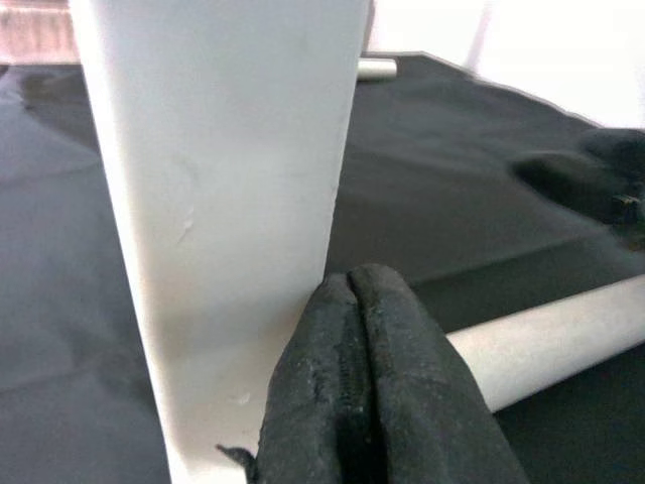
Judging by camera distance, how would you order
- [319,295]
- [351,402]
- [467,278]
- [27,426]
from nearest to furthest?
[351,402], [319,295], [27,426], [467,278]

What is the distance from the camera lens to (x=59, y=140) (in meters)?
0.404

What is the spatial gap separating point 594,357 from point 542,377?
0.037 metres

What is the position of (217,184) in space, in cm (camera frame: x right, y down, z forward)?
(-1.8, -0.9, 6.7)

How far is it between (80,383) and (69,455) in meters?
0.035

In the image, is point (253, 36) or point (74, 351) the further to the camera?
point (74, 351)

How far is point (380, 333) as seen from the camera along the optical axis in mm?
67

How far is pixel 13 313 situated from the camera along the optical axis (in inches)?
9.09

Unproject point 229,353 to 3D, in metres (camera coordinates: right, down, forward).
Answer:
(-0.021, 0.024, 0.087)

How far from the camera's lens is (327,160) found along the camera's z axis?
72 mm

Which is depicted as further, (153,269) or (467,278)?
(467,278)

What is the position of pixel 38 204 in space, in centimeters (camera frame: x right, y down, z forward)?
(-23.2, -2.9, 32.4)

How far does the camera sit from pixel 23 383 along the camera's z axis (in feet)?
0.643

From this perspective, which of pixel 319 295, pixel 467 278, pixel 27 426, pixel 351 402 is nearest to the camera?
pixel 351 402

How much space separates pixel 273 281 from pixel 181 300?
0.69 inches

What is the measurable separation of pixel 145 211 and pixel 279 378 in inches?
1.37

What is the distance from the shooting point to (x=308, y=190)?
2.89 inches

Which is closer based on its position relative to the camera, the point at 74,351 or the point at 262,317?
the point at 262,317

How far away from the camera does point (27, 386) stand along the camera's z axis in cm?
19.4

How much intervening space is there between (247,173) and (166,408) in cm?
6.2

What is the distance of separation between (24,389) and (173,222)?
0.189 meters

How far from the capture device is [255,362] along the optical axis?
9.1 centimetres

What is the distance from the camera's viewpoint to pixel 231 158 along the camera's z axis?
65 mm
